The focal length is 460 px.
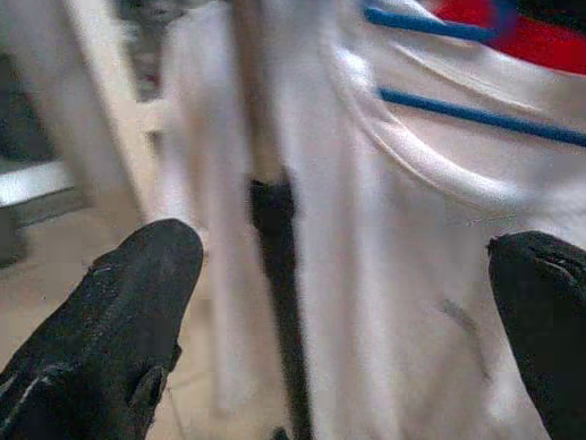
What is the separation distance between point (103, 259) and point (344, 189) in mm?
235

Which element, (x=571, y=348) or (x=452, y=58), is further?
(x=452, y=58)

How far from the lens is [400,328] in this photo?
350 millimetres

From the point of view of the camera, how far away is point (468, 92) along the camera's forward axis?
24.1 cm

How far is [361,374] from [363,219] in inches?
6.25

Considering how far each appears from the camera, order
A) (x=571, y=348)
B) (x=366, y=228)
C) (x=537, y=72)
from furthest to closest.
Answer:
(x=366, y=228), (x=537, y=72), (x=571, y=348)

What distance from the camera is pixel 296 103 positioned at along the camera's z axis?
0.286m

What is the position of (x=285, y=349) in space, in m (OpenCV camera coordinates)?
(-0.006, 0.098, 0.353)

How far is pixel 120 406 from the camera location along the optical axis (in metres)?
0.068

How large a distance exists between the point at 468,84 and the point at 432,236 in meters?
0.095

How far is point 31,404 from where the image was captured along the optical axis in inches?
2.19

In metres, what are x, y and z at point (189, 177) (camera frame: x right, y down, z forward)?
(-0.082, -0.034, 0.371)

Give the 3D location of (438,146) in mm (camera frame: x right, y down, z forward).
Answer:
(83, -42, 261)

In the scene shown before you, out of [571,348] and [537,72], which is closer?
[571,348]

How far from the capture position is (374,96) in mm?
264

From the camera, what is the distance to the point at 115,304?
0.223ft

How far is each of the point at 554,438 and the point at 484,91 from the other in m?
0.196

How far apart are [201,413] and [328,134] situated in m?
0.742

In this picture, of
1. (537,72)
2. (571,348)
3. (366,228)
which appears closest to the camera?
(571,348)

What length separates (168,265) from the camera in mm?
84

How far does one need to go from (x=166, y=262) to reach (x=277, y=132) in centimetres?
15.1

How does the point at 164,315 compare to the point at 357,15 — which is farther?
the point at 357,15

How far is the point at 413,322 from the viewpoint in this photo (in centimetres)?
34.0
